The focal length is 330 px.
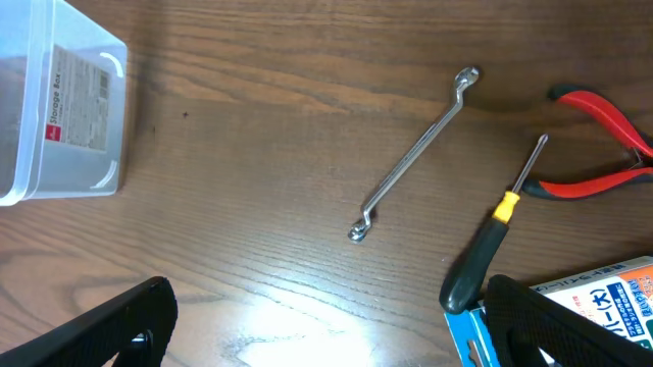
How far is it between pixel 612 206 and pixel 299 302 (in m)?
0.25

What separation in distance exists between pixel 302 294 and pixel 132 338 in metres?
0.21

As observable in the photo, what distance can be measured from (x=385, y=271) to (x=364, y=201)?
0.06 meters

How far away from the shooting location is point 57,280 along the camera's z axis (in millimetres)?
344

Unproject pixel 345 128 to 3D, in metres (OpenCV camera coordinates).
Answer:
(0.019, -0.046, 0.284)

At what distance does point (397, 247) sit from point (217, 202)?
166 millimetres

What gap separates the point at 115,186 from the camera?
0.33 meters

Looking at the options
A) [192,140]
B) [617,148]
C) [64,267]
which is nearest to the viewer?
[617,148]

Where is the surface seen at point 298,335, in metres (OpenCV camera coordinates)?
(-0.021, 0.131, 0.280)

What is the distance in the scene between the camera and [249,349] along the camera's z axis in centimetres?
28.9

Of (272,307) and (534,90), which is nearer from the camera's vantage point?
(534,90)

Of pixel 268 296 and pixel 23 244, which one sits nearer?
pixel 268 296

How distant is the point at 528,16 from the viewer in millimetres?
256

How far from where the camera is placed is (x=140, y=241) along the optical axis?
0.32 m

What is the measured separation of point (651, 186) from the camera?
22.8cm

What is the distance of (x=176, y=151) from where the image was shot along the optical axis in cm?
32.2

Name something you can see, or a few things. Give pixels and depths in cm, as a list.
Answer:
- screwdriver (495, 240): 23.9 cm
- thin steel wrench (413, 153): 26.9 cm

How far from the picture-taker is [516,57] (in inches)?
10.07
